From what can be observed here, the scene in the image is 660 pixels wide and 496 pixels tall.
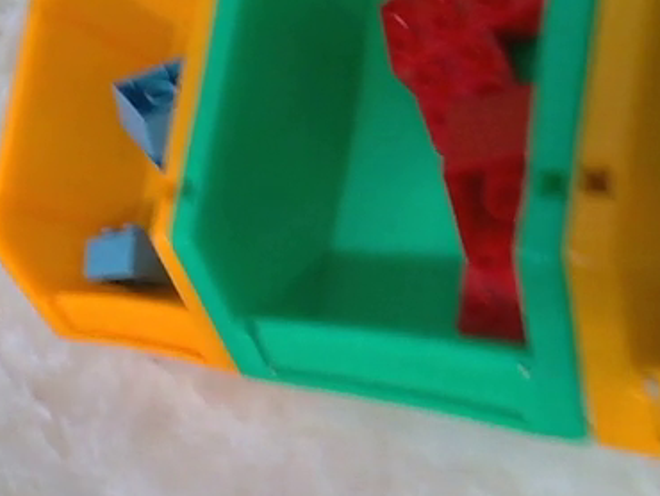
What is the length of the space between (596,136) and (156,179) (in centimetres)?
24.2

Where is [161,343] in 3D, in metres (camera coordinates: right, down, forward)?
(-0.070, 0.039, 0.283)

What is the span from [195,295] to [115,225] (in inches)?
4.87

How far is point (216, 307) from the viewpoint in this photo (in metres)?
0.236

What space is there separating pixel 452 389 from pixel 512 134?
74 mm

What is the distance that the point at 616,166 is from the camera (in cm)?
15.4

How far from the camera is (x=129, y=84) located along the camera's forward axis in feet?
0.970

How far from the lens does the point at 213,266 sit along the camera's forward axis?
230 mm

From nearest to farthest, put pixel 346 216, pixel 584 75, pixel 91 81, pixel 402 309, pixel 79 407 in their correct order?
pixel 584 75
pixel 402 309
pixel 346 216
pixel 91 81
pixel 79 407

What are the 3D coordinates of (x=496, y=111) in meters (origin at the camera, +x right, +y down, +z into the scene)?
(0.049, -0.040, 0.217)

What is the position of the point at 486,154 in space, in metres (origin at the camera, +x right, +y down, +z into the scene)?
(0.042, -0.025, 0.201)

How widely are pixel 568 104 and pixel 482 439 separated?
4.74 inches

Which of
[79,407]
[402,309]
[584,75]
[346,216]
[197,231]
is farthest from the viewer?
[79,407]

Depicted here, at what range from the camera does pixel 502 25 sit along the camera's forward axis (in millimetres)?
245

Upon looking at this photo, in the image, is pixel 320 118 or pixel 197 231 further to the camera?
pixel 320 118

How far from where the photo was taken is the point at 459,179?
0.673 feet

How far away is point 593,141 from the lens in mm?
157

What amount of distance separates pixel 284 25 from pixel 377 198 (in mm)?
72

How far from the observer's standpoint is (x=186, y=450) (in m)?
0.305

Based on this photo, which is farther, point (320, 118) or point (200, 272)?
point (320, 118)

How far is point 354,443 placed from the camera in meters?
0.261

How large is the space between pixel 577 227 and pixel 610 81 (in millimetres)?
32

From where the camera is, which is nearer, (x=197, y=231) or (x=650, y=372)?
(x=650, y=372)
